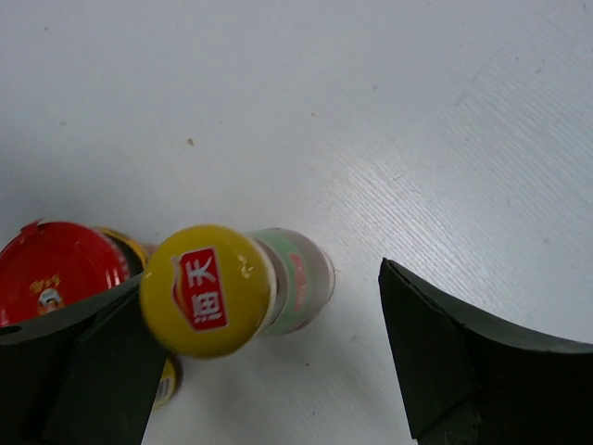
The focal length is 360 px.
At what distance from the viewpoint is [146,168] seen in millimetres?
296

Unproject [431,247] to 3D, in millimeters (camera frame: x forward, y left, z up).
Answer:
(260, -96, -14)

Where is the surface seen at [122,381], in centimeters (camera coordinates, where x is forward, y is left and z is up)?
(9.8, 4.7, -4.2)

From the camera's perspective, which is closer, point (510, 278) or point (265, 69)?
point (510, 278)

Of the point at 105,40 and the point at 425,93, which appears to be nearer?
the point at 425,93

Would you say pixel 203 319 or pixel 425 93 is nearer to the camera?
pixel 203 319

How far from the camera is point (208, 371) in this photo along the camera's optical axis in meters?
0.27

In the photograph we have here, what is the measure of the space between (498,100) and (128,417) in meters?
0.29

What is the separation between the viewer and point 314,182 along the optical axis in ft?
0.91

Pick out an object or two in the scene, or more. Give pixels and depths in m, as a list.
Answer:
- red-capped jar (60,264): 0.149 m

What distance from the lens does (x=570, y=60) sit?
0.26 metres

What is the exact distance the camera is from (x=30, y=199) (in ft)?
1.01

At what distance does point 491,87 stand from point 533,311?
0.535 ft

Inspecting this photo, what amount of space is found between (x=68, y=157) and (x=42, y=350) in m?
0.29

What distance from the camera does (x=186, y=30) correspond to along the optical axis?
0.31 metres

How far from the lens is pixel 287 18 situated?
0.29 meters

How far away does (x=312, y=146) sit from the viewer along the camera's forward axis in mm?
280

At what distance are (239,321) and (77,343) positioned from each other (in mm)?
35
